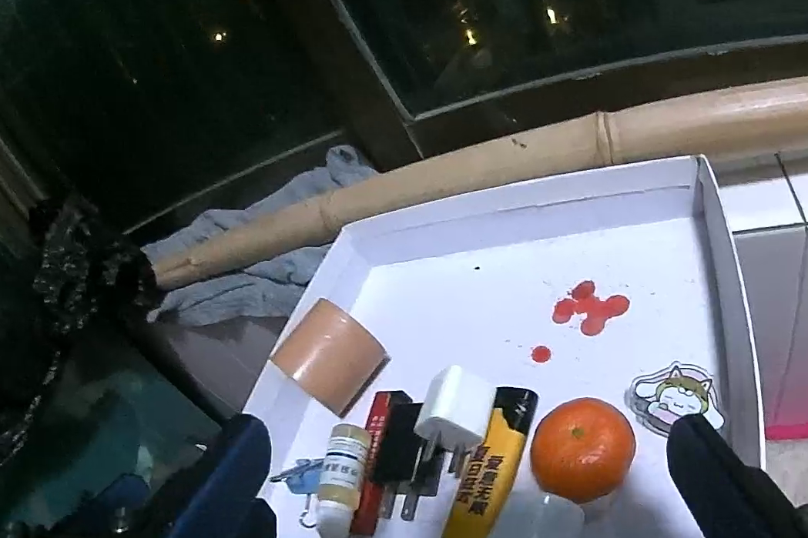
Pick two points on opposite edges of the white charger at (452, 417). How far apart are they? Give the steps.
True size ≈ 3.0 cm
Edge pixels: (422, 402), (485, 433)
Size in pixels = √((485 - 422)² + (433 - 402)²) = 70 px
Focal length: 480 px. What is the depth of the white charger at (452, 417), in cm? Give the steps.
Distance from the camera = focal length × true size / size in pixels = 480 × 3.0 / 70 = 20.6 cm
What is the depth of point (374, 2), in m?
0.31
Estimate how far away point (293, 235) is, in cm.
38.0
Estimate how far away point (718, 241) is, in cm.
21.5
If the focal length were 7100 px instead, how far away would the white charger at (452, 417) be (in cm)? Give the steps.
Distance from the camera = focal length × true size / size in pixels = 7100 × 3.0 / 70 = 304.3 cm
